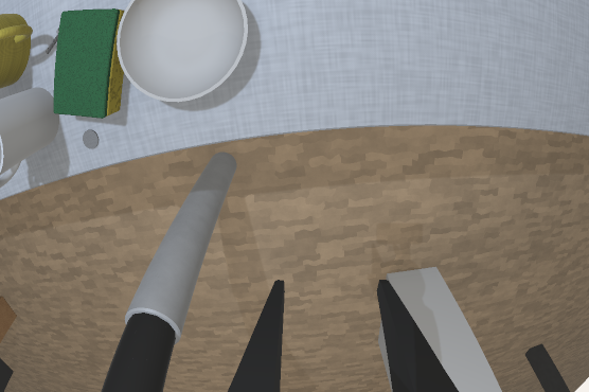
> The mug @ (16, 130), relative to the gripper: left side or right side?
left
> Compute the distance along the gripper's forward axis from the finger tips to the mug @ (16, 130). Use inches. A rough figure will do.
The mug @ (16, 130) is 5in ahead.
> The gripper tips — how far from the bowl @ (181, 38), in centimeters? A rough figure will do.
The bowl @ (181, 38) is 25cm away.
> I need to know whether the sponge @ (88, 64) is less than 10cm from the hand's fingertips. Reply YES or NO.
NO
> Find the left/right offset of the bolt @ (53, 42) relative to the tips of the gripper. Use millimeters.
From here, 260mm to the left.
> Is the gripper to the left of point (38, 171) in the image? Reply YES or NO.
NO
